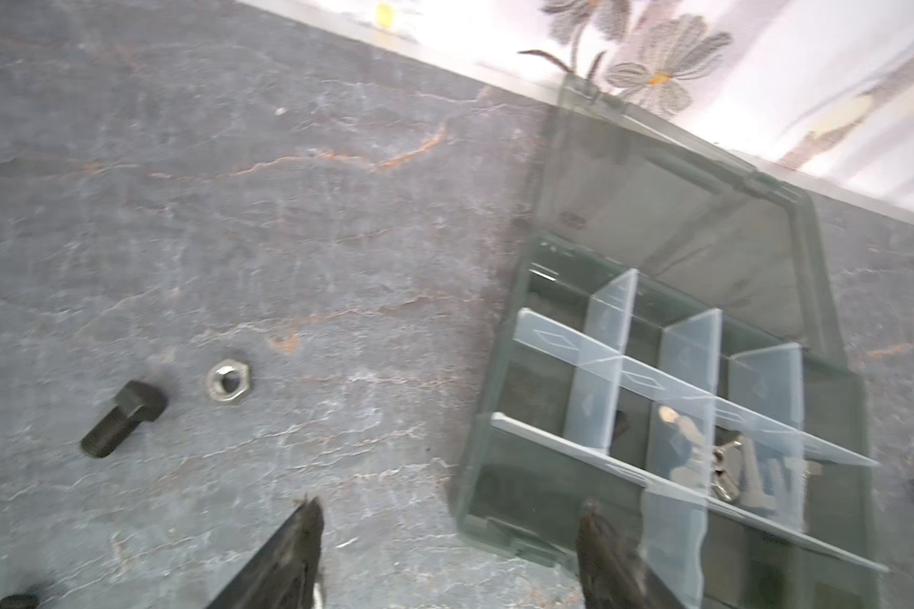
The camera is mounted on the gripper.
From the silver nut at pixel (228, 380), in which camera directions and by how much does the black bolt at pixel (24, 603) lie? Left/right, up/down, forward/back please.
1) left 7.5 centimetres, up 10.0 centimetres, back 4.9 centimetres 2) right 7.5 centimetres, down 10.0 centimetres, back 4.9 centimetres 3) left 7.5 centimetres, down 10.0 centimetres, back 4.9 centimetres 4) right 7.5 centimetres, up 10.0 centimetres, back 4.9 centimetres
3)
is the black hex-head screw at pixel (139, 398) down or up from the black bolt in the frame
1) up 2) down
1)
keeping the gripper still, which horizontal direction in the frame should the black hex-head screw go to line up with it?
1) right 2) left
1)
